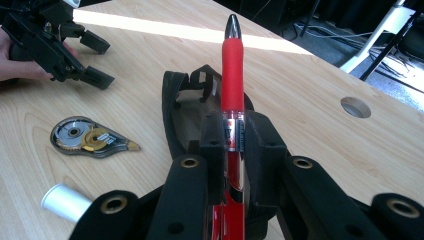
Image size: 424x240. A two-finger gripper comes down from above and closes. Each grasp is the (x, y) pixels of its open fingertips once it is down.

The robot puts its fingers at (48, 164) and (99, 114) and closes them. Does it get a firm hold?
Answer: Yes

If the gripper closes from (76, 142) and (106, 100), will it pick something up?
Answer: No

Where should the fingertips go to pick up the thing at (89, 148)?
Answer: [[58, 160], [100, 121]]

